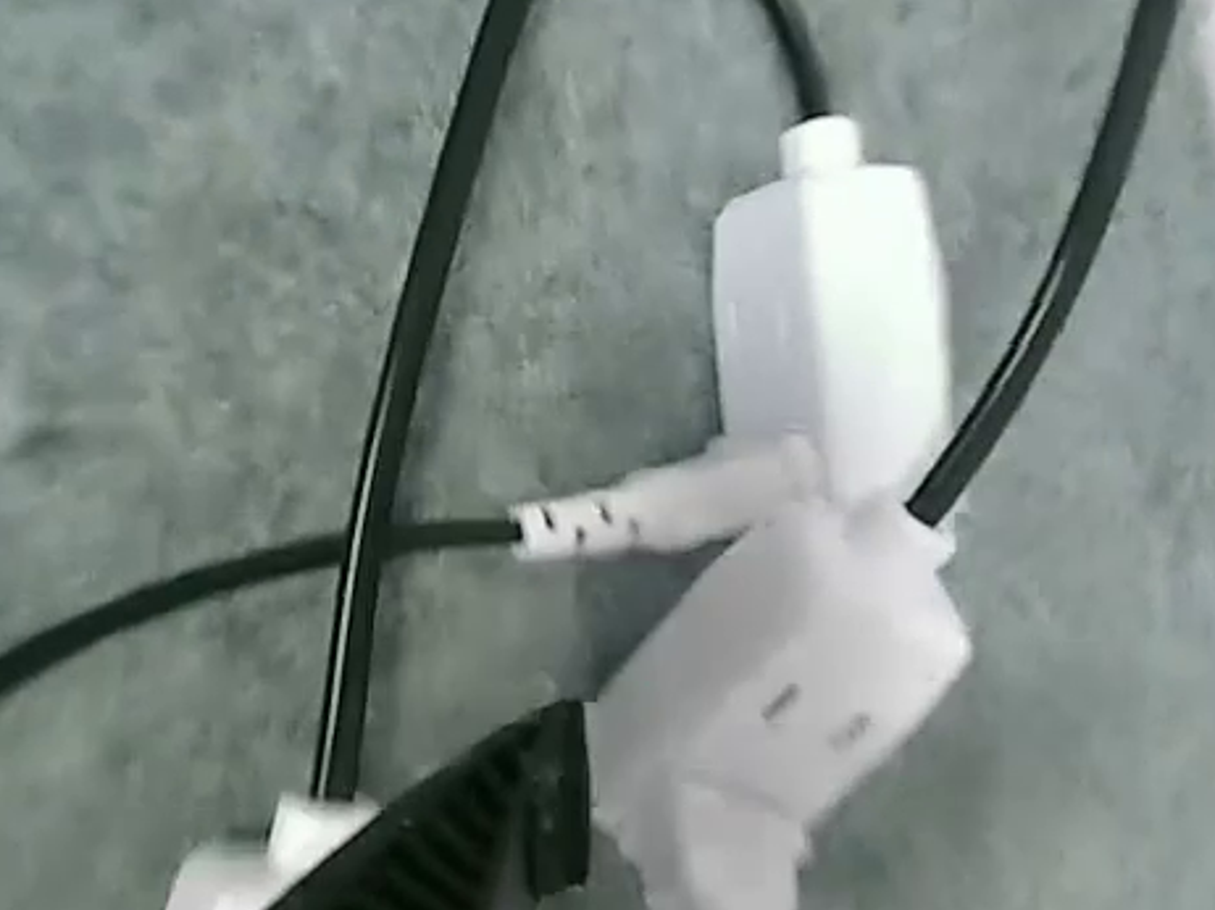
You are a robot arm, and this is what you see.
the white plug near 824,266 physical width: 32 mm.
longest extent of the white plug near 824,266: 51 mm.
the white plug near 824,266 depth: 151 mm.
